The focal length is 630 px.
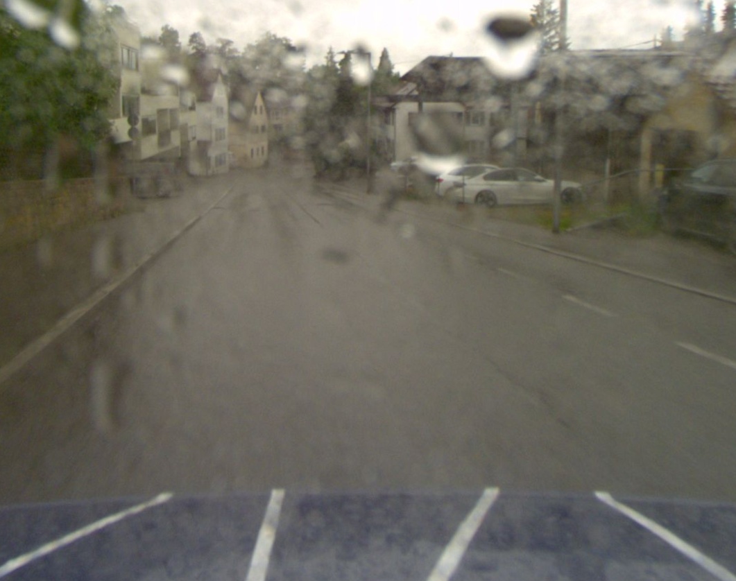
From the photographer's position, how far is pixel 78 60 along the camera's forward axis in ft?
41.5

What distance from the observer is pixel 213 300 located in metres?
8.02

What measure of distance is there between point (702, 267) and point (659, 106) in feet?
29.0

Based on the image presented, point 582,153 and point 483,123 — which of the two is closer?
point 582,153

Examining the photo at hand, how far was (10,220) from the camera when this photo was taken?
393 inches

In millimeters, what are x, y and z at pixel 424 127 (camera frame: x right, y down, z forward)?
(4810, -14727, 56640)

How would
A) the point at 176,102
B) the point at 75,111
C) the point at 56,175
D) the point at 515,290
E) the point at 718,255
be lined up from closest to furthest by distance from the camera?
the point at 515,290
the point at 718,255
the point at 56,175
the point at 75,111
the point at 176,102

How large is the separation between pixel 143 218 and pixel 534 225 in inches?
436

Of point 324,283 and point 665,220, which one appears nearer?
point 324,283

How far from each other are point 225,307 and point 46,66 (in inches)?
347

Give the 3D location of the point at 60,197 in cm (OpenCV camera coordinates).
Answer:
(-664, -192, 1268)

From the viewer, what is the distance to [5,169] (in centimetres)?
994

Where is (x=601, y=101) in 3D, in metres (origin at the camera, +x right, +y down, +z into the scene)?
(7.85, -6.57, 22.23)

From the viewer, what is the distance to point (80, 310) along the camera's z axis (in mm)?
6882

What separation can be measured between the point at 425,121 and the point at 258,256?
4765 cm

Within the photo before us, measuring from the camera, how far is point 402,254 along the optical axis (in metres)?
11.8

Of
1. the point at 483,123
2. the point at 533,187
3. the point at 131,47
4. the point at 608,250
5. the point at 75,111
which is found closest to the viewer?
the point at 608,250

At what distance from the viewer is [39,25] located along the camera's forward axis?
12.6 m

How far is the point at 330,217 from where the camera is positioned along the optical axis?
20.4 metres

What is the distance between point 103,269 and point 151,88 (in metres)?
38.2

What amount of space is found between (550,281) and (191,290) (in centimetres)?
499

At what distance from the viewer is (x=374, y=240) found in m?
14.0

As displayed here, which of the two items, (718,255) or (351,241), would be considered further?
(351,241)
